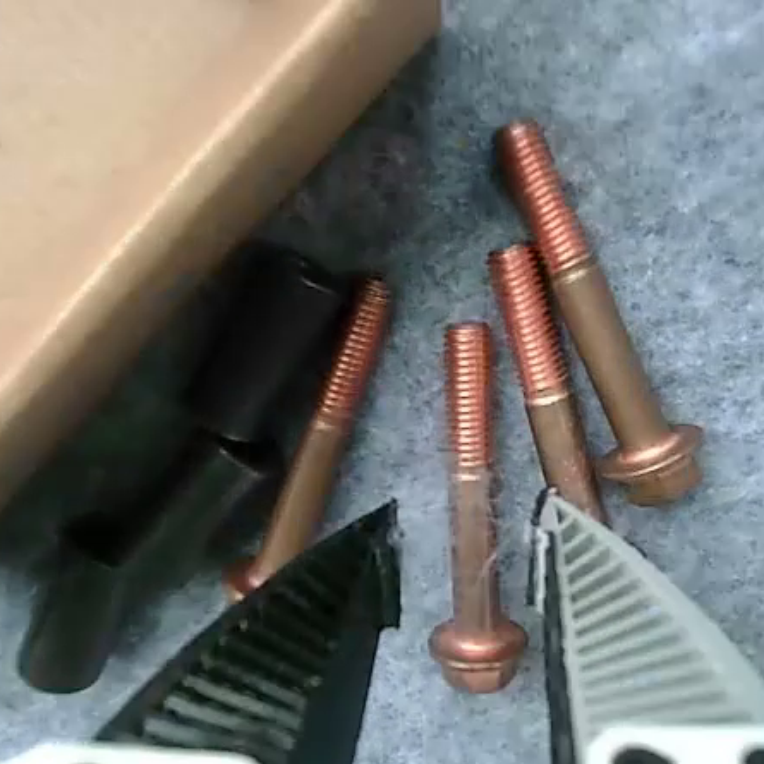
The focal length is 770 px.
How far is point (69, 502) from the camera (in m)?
0.17
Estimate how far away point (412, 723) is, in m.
0.18
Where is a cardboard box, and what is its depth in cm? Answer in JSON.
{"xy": [88, 146], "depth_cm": 14.6}
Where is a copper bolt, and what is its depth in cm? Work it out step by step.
Position in the image: (478, 648)
Edge pixels: (478, 323), (478, 692)
Apparent size = 692 - 323 = 369 px
Physical size ≈ 7.4 cm
Depth = focal length × physical size / apparent size = 770 × 7.4 / 369 = 15.4 cm
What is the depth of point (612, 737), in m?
0.08
